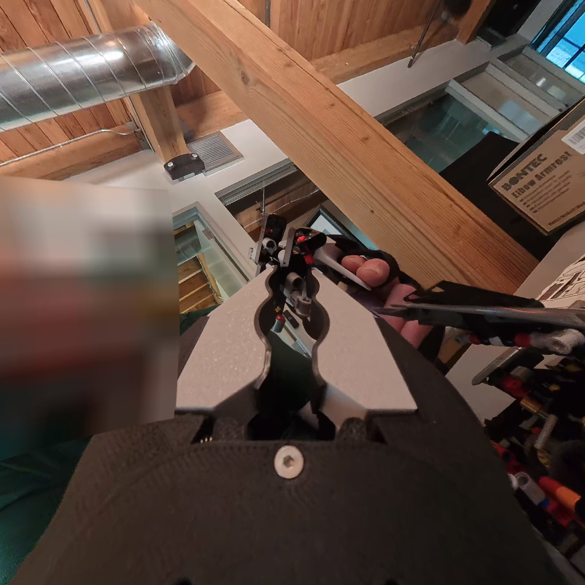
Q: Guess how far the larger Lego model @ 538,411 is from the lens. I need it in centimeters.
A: That's 13.6 centimeters.
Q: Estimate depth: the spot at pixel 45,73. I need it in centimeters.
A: The spot at pixel 45,73 sits about 117.3 centimeters away.
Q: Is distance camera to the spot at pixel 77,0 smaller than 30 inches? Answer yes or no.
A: no
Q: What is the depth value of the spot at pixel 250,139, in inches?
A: Looks like 96.6 inches.
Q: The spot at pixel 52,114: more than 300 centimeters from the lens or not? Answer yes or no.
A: no
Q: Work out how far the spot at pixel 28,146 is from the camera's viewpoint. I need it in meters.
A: It's roughly 1.885 meters from the lens.
